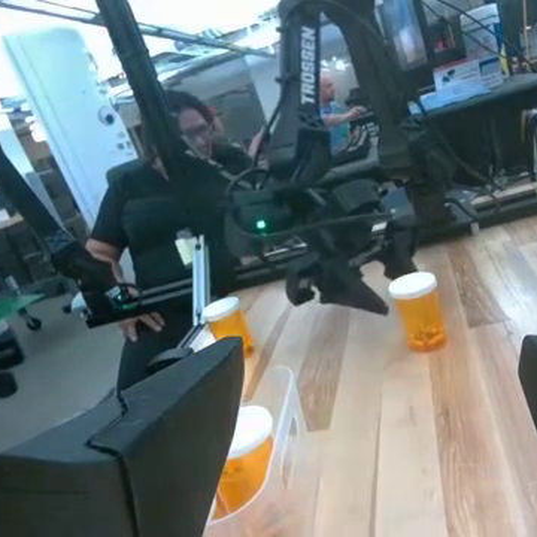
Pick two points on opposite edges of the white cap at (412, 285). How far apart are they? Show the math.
Physical span ≈ 4.5 cm
Endpoints: (388, 291), (436, 280)
Span in the image = √((436 - 388)² + (291 - 280)²) = 49 px
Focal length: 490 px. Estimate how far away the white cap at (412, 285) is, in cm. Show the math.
Depth = focal length · physical span / span in the image = 490 · 4.5 / 49 = 45.0 cm
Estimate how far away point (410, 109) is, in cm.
71.4
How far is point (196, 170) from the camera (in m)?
0.747
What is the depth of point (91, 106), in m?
3.920
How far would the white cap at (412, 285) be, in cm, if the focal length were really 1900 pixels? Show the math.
Depth = focal length · physical span / span in the image = 1900 · 4.5 / 49 = 174.5 cm
